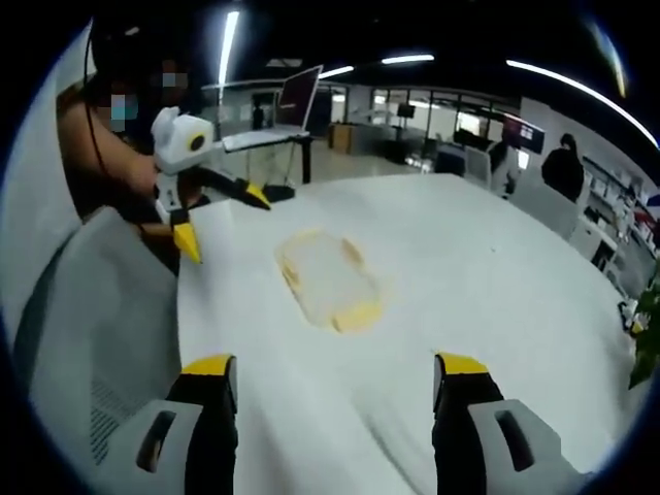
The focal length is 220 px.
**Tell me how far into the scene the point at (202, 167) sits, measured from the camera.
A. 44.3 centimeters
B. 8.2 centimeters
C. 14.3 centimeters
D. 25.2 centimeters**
D

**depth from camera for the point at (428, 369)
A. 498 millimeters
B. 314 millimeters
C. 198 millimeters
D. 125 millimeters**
C

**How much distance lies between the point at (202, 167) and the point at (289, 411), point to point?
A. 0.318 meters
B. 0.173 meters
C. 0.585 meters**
A

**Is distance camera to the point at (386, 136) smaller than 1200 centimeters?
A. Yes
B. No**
A

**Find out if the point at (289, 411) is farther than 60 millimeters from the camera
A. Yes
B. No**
A

